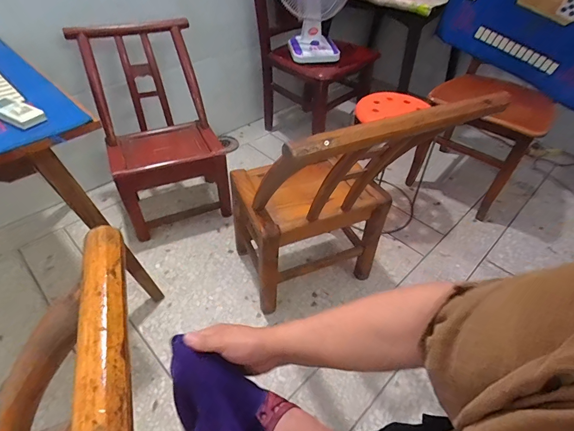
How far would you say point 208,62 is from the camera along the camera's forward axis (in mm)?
1571

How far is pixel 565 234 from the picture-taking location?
130.7cm

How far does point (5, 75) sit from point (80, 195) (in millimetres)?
326

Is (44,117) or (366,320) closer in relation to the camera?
(366,320)

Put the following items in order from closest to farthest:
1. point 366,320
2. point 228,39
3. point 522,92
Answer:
point 366,320 < point 522,92 < point 228,39

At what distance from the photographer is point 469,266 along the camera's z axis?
1.207 meters

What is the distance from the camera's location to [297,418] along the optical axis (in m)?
0.800

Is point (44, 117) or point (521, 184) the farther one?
point (521, 184)

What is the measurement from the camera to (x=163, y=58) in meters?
1.260

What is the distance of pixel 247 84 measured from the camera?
5.573 ft

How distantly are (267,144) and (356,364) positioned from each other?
160.4 centimetres

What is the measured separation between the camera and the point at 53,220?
133.7 centimetres

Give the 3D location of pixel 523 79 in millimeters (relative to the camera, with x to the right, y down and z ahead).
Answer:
(867, -496, 1249)

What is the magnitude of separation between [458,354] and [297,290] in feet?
2.777

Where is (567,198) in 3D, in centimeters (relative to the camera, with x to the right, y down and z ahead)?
(116.9, -7.0, 142.1)

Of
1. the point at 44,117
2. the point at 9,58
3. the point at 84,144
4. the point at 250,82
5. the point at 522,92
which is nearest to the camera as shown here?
the point at 44,117

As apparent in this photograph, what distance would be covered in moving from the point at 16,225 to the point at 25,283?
0.259 m

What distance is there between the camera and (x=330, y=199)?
3.225ft

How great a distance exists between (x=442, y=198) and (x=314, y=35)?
902 millimetres

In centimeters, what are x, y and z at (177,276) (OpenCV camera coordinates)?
(-37.5, 20.9, 117.4)

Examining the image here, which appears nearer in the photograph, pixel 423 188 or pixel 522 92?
pixel 522 92

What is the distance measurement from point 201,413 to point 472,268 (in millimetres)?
1101

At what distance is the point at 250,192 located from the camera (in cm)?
95.4
